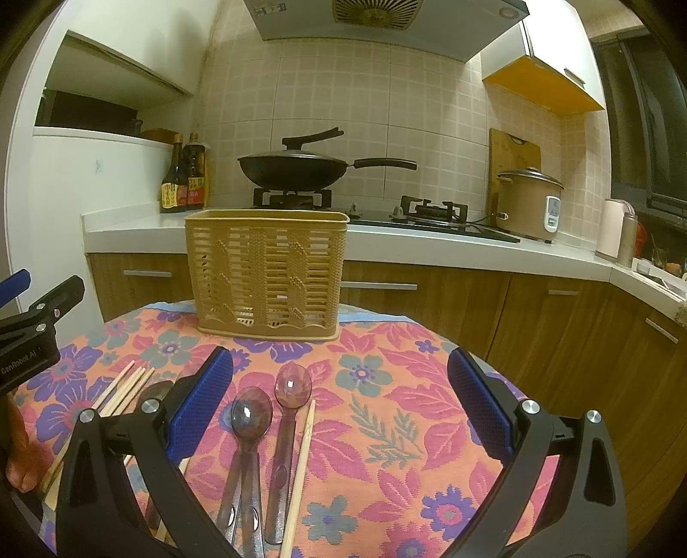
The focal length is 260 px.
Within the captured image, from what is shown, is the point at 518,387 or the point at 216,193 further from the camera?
the point at 216,193

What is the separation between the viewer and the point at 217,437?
0.164 meters

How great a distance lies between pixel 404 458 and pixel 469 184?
1.093 metres

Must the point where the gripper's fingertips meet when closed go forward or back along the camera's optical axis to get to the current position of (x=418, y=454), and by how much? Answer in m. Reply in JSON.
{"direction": "forward", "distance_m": 0.038}

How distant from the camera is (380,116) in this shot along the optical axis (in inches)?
34.78

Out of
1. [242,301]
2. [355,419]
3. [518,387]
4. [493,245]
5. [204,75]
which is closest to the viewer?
[355,419]

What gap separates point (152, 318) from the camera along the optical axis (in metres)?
0.307

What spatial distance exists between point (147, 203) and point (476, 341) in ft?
3.378

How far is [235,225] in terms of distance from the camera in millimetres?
255

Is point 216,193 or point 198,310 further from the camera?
point 216,193

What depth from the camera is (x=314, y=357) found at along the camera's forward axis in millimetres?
282

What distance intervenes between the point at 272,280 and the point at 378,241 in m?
0.217

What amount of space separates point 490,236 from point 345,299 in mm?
383

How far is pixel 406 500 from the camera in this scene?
129 mm

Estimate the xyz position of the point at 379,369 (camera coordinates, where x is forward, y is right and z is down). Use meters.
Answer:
(0.270, 0.039, 0.097)

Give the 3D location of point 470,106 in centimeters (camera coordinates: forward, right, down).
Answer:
(86.2, 55.5, -74.8)

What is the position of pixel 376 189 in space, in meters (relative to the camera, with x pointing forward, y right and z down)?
(0.981, 0.131, -0.348)

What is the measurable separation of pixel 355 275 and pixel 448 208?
38.0 cm

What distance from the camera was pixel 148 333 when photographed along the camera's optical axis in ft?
0.902

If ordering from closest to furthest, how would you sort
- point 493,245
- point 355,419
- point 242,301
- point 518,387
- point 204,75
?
point 355,419 → point 242,301 → point 493,245 → point 518,387 → point 204,75

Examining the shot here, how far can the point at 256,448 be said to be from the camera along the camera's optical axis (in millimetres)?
162

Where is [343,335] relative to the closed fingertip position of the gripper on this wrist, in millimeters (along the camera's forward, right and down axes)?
(202, 0, 35)

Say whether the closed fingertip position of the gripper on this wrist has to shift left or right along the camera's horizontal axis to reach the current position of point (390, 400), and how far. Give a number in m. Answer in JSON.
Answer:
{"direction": "right", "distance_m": 0.044}

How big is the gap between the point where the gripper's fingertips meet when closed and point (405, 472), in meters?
0.117

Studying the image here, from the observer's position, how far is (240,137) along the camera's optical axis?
2.895 ft

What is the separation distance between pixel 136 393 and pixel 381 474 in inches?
9.07

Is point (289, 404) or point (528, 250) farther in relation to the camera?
point (528, 250)
